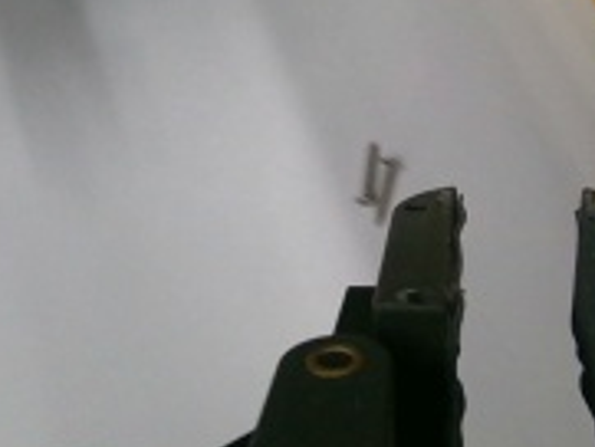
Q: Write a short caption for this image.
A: Gripper near two small screws
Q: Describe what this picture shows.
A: Two small metal screws lie side by side on a plain pale surface, with the dark jaws of a gripper reaching in from the bottom and right.
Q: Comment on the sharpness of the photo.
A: The photo is rather blurry and low in detail.
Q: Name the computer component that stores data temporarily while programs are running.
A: RAM
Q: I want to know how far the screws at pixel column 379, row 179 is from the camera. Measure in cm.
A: 26.2
